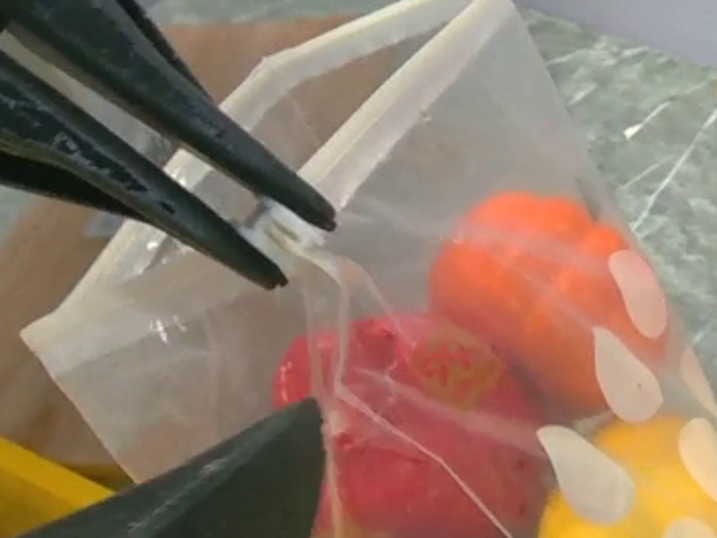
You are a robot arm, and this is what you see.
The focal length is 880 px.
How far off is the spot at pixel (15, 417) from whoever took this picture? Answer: 54 cm
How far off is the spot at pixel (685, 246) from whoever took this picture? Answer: 50 cm
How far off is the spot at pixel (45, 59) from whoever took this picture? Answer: 16 cm
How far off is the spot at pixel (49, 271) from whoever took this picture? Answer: 62 cm
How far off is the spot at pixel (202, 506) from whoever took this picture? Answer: 11 cm
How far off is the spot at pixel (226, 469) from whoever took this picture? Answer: 12 cm
